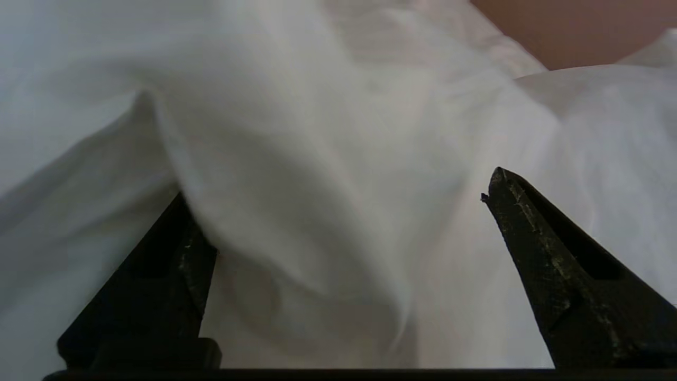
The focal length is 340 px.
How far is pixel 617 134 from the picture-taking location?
0.24 m

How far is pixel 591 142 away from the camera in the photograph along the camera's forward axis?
23.7 centimetres

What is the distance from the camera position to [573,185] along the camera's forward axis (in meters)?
0.21

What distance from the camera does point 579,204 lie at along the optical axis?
20.9 centimetres

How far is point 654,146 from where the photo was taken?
0.793 feet

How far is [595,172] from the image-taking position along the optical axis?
22.5 cm

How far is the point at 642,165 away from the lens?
234 millimetres

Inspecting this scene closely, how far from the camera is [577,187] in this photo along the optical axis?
215 millimetres

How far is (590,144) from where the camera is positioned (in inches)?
9.24

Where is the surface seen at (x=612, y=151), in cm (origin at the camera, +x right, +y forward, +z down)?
(19.1, 23.6, -2.9)
